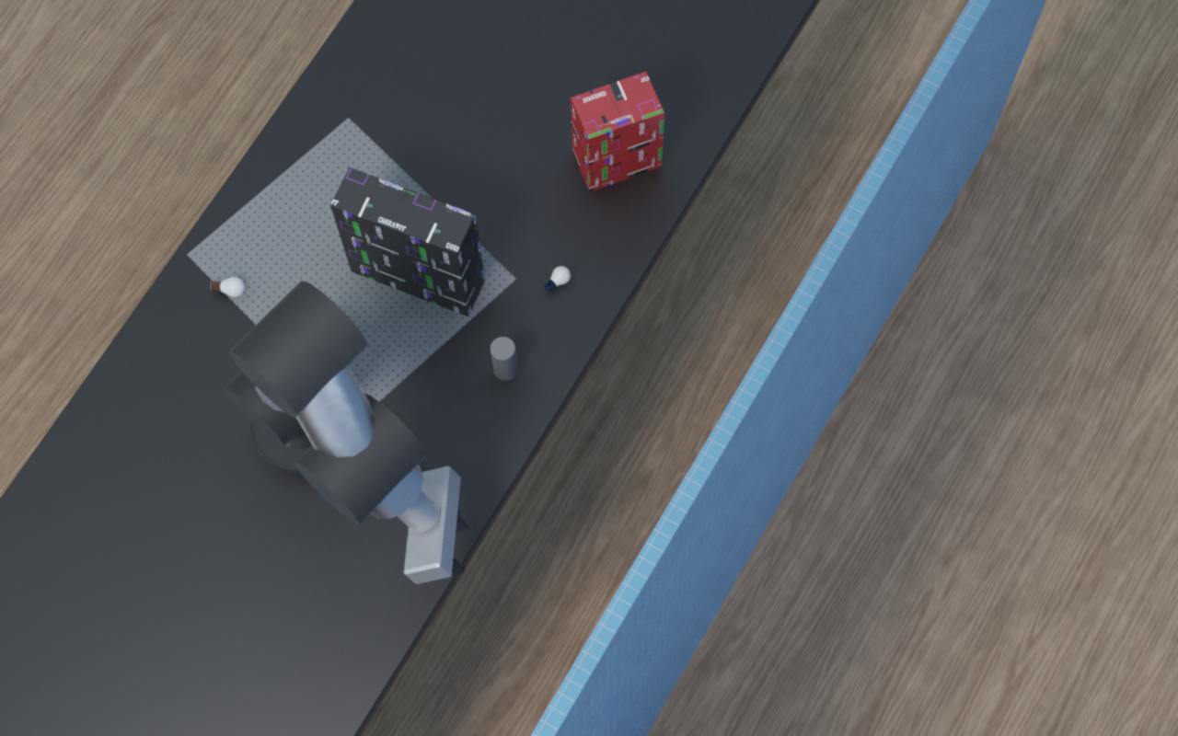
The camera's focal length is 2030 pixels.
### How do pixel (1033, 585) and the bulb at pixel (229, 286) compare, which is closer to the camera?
the bulb at pixel (229, 286)

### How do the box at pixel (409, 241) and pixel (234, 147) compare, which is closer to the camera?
the box at pixel (409, 241)

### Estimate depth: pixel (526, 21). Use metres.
approx. 2.79 meters

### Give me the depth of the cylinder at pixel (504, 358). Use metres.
approx. 2.54 meters

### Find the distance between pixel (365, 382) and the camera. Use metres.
approx. 2.61 meters

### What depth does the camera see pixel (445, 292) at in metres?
approx. 2.59 meters

